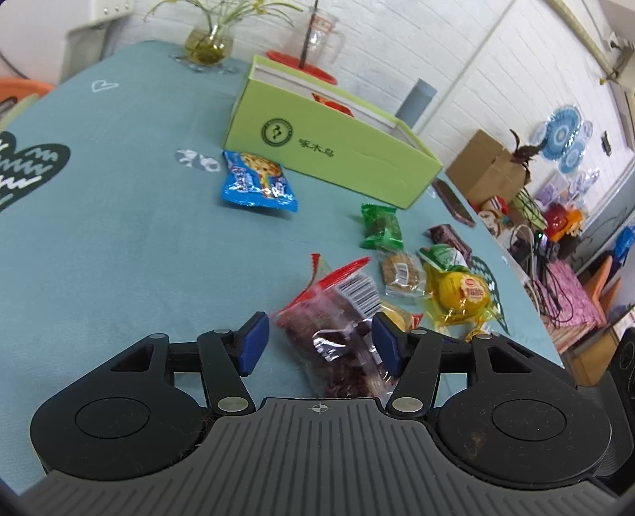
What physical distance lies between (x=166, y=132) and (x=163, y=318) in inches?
9.00

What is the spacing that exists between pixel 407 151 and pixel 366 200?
86mm

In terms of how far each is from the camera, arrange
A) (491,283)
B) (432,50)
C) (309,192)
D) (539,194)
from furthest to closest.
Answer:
(539,194) > (432,50) > (491,283) > (309,192)

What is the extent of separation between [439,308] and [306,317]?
0.194 meters

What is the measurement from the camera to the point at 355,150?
344 millimetres

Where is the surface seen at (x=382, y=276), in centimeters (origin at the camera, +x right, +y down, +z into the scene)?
(5.9, 2.8, 29.5)

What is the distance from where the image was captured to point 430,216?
1.574ft

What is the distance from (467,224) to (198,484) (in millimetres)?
616

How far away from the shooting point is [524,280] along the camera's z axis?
2.475 ft

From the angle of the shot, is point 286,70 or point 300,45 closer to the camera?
point 286,70

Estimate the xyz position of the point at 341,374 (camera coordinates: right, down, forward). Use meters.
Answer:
(0.009, 0.068, 0.150)

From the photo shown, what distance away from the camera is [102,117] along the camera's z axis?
0.245m

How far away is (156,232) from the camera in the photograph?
0.196 meters

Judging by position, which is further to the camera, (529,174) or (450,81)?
(529,174)

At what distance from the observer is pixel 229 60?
60.4cm

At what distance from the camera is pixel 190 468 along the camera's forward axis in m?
0.039

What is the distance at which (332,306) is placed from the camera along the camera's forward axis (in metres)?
0.163

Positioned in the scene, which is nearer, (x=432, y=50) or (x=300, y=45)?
(x=300, y=45)

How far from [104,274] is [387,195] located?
1.163 ft

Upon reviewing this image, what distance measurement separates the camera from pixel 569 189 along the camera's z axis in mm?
1264

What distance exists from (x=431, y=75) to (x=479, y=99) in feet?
0.736

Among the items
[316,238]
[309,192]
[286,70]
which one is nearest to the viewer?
[316,238]

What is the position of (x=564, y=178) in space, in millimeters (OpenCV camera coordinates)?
(1321, -383, 1193)
